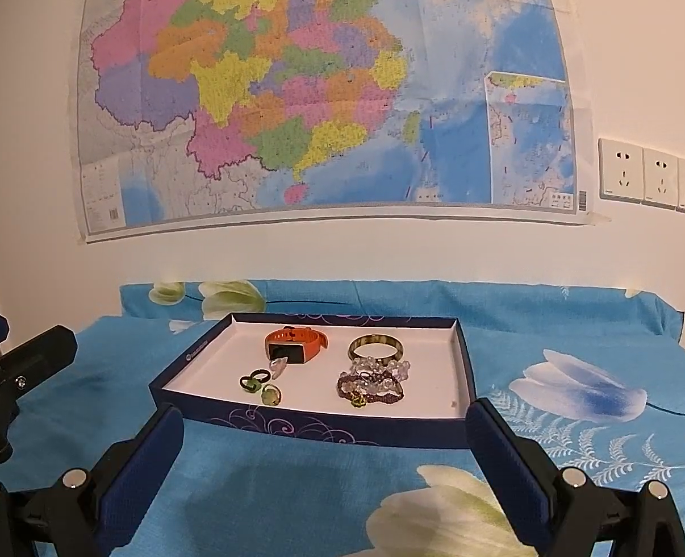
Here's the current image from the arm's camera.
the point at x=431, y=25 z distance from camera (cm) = 38.2
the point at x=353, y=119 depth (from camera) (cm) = 44.8
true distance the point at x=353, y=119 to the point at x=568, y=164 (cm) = 31.1
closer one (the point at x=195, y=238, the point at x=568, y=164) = point at x=568, y=164
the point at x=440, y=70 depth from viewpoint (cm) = 40.2
